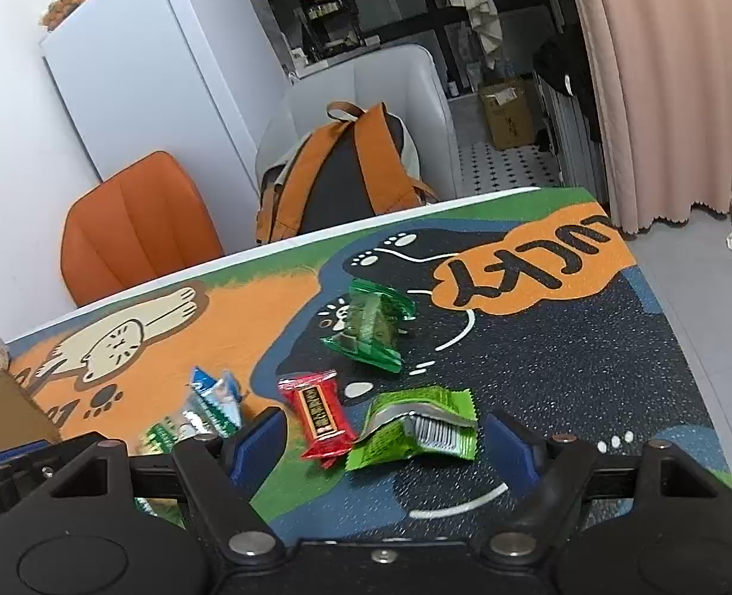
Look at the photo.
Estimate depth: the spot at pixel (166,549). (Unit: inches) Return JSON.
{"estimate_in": 2.0}
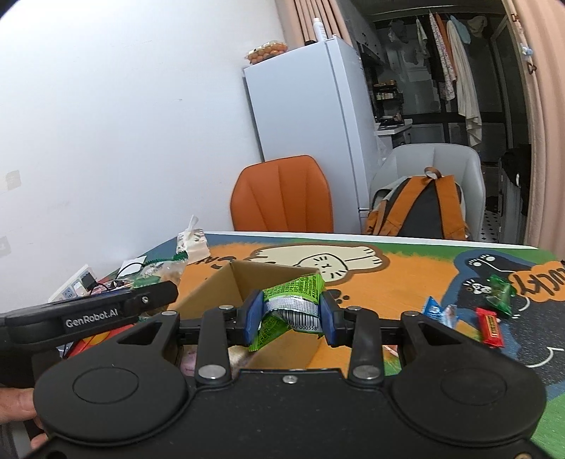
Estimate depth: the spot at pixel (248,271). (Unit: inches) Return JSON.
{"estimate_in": 15.4}
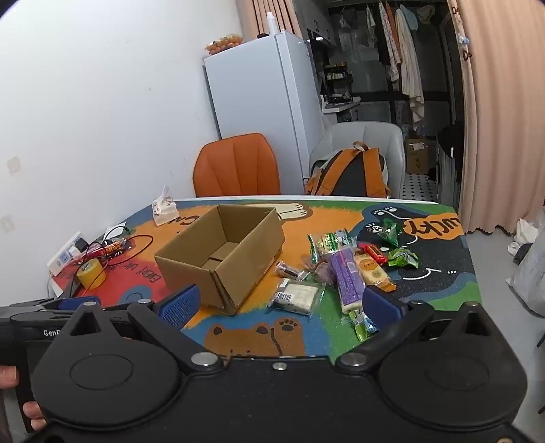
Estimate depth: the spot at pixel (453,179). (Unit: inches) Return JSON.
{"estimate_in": 61.1}
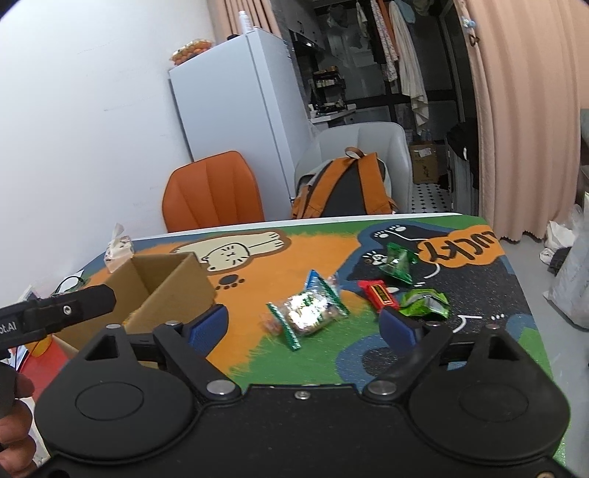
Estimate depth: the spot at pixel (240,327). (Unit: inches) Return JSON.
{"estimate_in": 13.9}
